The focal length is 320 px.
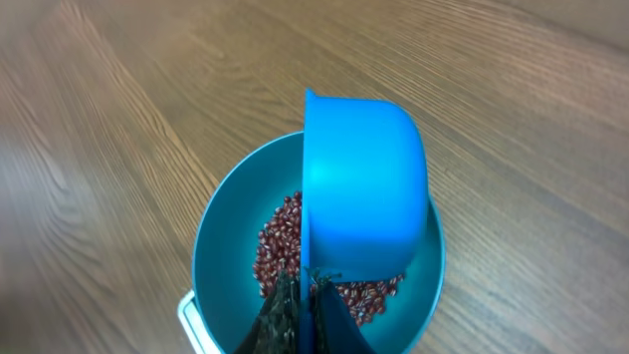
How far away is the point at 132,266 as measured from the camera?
359 millimetres

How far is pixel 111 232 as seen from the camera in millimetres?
387

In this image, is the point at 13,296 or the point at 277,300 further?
the point at 13,296

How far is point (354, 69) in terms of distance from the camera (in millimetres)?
384

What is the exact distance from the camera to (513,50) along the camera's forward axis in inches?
13.29

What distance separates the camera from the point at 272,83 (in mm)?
411

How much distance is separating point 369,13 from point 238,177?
297 millimetres

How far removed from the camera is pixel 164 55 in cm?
49.5

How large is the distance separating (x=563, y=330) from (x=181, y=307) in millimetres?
320

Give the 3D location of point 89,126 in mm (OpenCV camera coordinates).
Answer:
(-339, -76, 479)

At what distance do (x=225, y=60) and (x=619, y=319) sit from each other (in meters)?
0.487

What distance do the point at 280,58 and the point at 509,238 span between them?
0.333m

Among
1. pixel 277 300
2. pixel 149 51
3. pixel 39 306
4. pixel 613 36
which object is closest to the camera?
pixel 277 300

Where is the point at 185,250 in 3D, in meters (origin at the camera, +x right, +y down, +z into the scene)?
(-0.140, 0.080, 0.349)

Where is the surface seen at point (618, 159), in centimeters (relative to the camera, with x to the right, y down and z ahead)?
(25.6, -1.5, 27.1)

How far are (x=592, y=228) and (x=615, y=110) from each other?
4.54 inches

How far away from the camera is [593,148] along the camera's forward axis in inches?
11.00

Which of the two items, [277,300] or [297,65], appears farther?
[297,65]

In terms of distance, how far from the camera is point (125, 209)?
395 mm

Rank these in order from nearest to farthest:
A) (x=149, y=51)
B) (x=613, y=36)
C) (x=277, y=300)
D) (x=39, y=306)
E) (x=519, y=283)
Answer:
(x=277, y=300), (x=519, y=283), (x=613, y=36), (x=39, y=306), (x=149, y=51)

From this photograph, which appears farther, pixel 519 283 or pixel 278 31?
pixel 278 31

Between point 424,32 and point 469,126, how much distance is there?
136mm

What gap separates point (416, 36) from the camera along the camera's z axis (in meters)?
0.379
